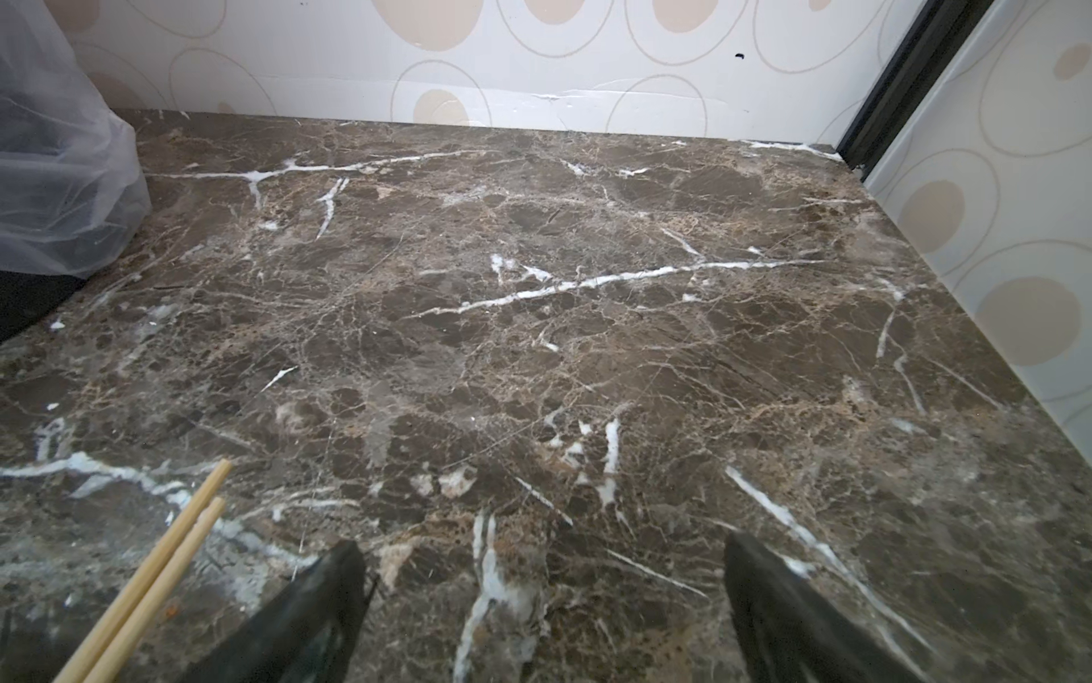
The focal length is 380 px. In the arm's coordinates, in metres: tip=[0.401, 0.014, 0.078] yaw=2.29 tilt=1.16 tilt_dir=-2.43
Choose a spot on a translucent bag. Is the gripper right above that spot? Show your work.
Translucent bag: pixel (92, 172)
Spot straight below the gripper: (540, 600)
Error right in the picture ≈ -0.259 m
Error up in the picture ≈ 0.181 m
Picture right, in the arm's axes = (cos(yaw), sin(yaw)) = (cos(2.29), sin(2.29)) = (-0.659, 0.752)
Picture up, in the arm's axes = (-sin(yaw), cos(yaw)) = (-0.752, -0.659)
Move = error right * picture right + error up * picture up = -0.259 * (-0.659, 0.752) + 0.181 * (-0.752, -0.659) = (0.035, -0.314) m
Target = tip + move = (0.401, 0.014) + (0.035, -0.314) = (0.436, -0.300) m
Distance to move = sqrt(0.035^2 + (-0.314)^2) = 0.316 m
Lined up (within 0.02 m)? 0.316 >= 0.02, so no
